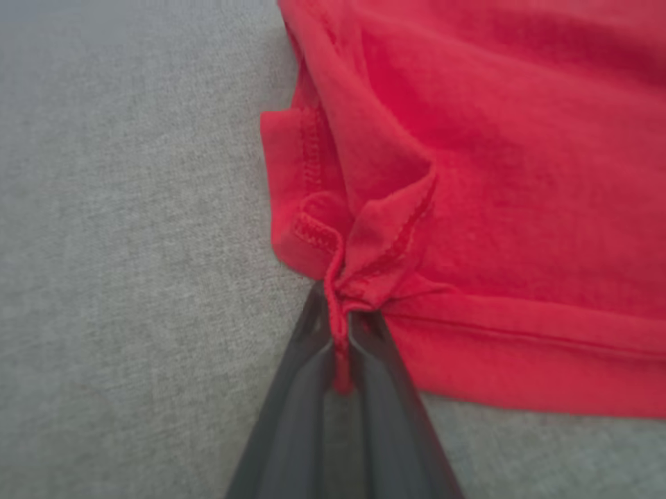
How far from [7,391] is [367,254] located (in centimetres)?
9.8

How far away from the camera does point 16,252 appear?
4.15 inches

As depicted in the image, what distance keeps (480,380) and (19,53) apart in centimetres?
25.1

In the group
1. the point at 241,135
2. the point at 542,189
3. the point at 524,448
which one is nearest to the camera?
the point at 524,448

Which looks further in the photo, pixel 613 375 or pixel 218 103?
pixel 218 103

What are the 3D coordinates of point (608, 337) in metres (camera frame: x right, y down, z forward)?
(0.075, 0.024, 0.087)

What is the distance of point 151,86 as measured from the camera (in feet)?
0.48

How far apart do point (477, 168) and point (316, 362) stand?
0.255 ft

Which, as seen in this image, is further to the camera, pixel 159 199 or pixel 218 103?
pixel 218 103

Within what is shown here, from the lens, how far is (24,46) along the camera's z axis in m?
0.18

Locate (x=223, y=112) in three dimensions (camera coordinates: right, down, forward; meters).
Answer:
(-0.042, -0.053, 0.135)

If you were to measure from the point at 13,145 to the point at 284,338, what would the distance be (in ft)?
0.43

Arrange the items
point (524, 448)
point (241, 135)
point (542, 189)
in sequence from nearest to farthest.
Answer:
1. point (524, 448)
2. point (542, 189)
3. point (241, 135)

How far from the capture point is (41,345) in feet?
0.30

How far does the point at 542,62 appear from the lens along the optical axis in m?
0.12

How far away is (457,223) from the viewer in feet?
0.33

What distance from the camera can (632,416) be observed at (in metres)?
0.08

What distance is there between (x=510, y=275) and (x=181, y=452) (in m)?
0.10

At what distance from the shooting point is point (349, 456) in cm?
7.7

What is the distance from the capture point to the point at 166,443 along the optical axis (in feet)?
0.26

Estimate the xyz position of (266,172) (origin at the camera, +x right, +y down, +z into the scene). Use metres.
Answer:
(-0.022, -0.026, 0.118)

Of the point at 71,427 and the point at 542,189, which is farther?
the point at 542,189
